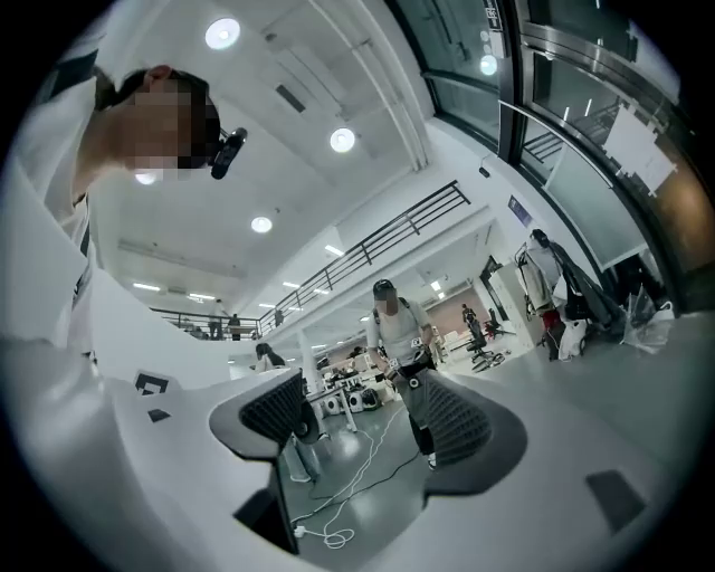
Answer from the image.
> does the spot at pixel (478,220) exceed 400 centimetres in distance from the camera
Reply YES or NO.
NO.
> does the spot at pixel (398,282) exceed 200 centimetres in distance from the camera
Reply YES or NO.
YES.
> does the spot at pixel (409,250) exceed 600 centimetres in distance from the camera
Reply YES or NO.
NO.
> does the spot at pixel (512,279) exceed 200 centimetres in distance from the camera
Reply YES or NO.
YES.
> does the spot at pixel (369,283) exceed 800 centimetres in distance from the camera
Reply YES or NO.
NO.
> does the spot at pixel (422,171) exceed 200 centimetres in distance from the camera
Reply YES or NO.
YES.
